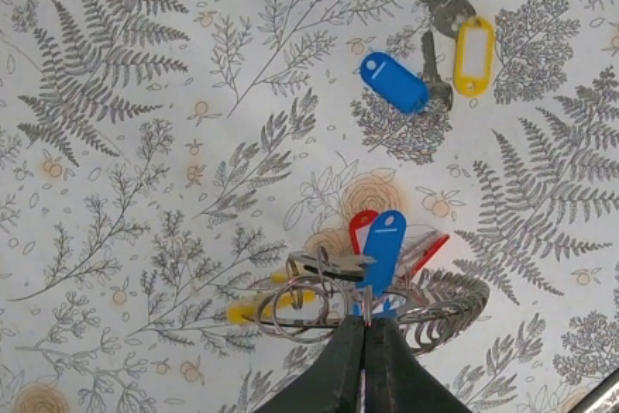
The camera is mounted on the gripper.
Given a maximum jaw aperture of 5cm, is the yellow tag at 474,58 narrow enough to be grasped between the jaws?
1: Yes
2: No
1
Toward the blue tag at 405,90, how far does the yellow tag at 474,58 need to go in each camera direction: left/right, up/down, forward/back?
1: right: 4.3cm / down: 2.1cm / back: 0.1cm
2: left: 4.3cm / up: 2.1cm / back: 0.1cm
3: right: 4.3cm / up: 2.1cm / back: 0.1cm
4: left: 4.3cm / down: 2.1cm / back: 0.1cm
4
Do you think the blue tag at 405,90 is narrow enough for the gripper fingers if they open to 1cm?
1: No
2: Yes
1
